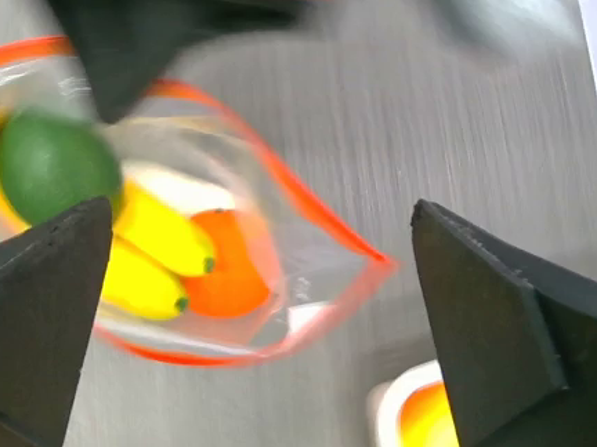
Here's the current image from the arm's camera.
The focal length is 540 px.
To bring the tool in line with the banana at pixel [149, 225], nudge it left.
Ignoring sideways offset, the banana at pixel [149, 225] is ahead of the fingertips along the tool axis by 9 centimetres.
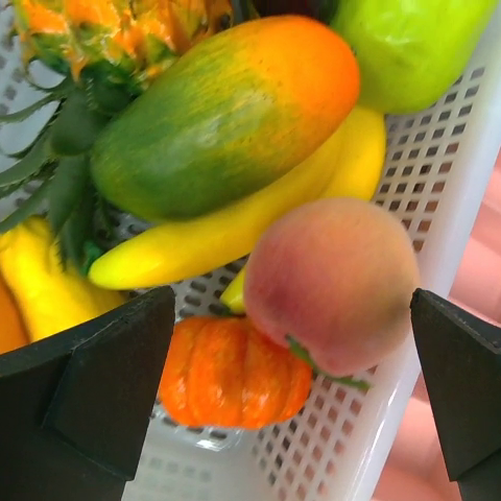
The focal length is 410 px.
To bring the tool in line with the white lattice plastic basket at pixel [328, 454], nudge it right.
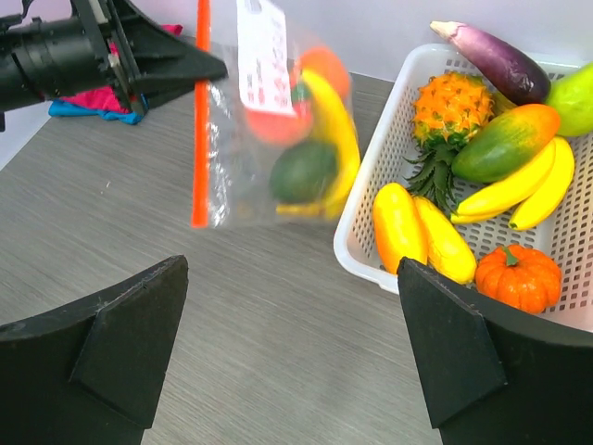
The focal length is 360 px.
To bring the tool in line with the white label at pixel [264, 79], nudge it left.
